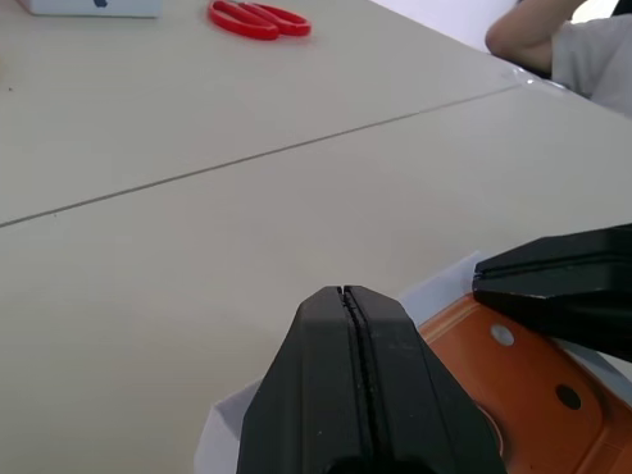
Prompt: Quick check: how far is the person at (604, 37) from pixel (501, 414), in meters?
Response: I get 1.017 meters.

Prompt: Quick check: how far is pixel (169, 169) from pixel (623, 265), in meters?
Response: I get 0.178 meters.

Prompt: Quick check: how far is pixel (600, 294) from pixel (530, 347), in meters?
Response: I get 0.022 meters.

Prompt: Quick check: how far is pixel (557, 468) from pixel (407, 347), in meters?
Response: I get 0.061 meters.

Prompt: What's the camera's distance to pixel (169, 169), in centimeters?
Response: I'd estimate 22.7 centimeters.

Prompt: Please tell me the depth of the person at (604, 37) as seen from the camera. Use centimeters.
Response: Roughly 92.3 centimeters.

